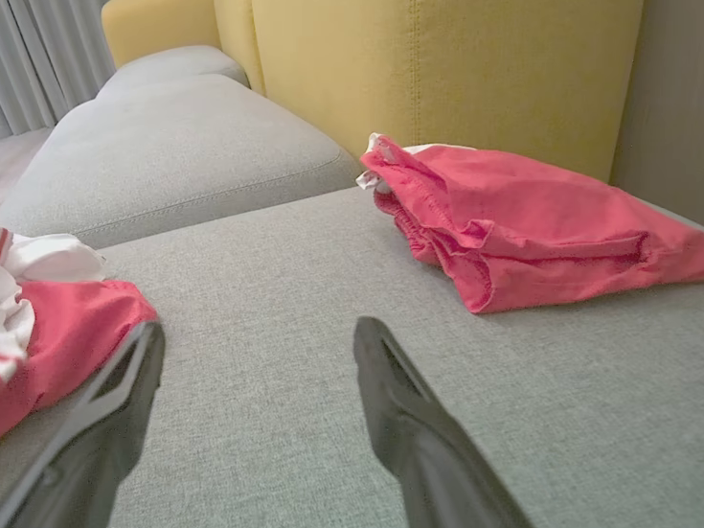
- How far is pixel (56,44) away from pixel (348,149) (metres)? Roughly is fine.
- 3.25 meters
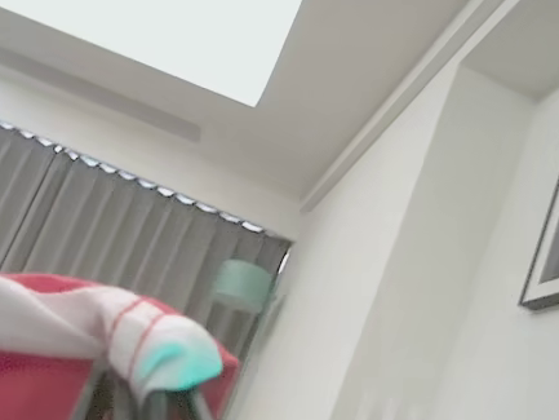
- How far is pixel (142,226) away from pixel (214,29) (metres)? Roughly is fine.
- 1.45 meters
